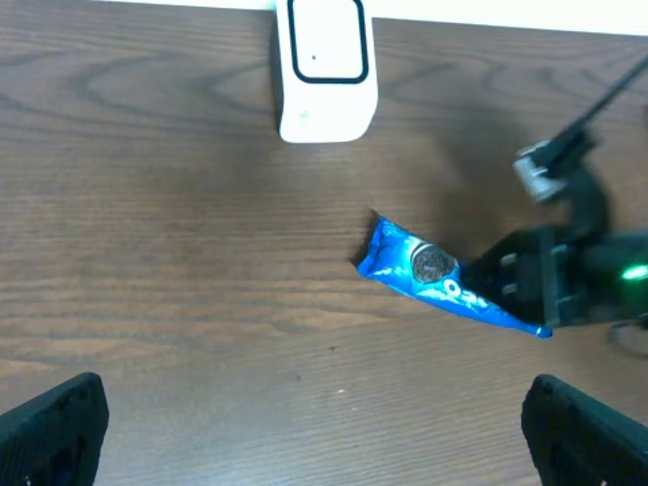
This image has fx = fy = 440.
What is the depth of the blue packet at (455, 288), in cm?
35.5
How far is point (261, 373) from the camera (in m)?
0.357
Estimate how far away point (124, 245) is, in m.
0.364
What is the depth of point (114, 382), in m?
0.329
